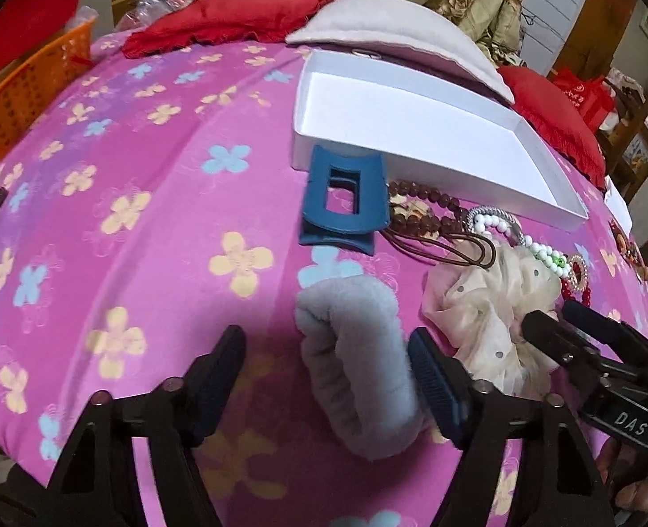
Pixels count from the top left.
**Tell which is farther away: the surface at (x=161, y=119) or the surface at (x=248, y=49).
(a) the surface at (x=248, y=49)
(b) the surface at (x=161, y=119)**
(a)

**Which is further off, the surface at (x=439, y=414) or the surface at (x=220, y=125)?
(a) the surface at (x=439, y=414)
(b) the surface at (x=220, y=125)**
(b)

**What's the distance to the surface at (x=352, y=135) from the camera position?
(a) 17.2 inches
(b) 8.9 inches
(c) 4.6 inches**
(b)

